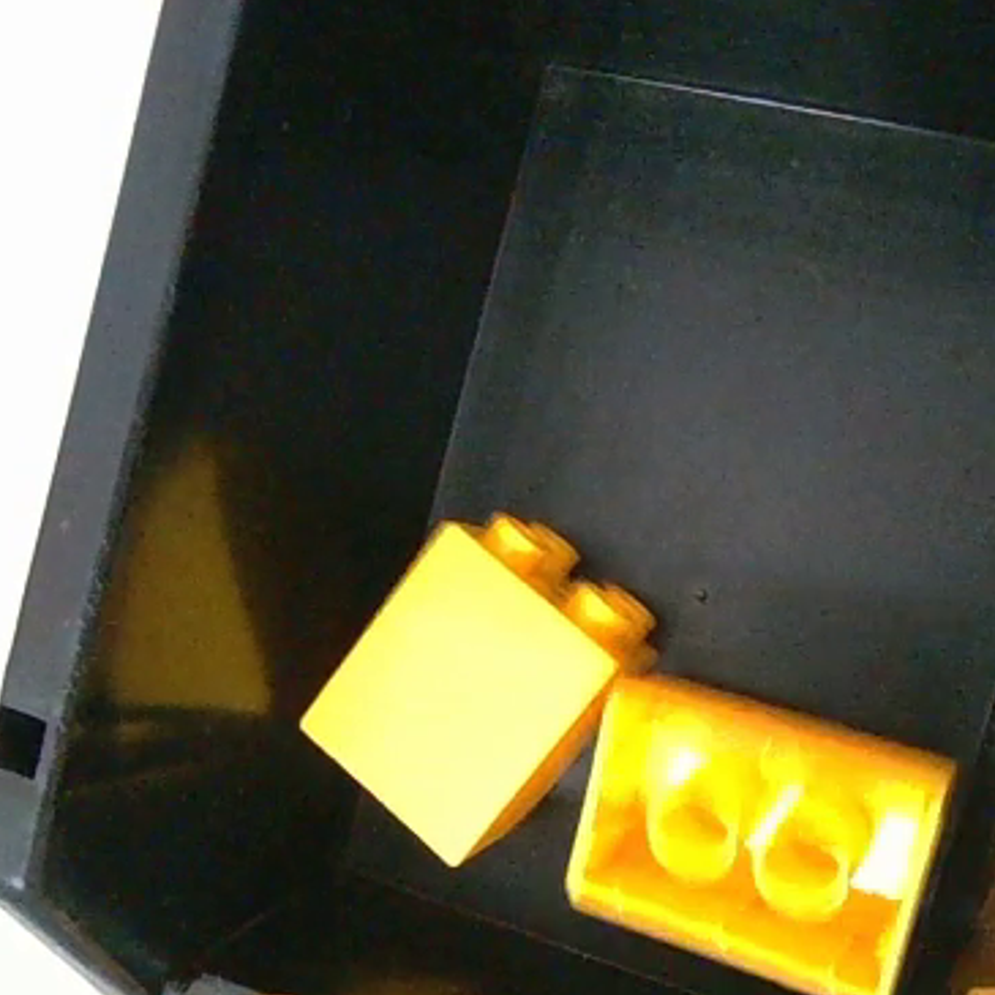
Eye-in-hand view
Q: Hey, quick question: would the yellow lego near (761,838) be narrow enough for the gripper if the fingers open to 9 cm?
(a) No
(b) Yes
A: (b)
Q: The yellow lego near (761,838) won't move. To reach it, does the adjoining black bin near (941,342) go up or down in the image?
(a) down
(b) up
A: (a)
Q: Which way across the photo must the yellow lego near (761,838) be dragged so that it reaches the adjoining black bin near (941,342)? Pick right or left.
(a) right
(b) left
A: (a)
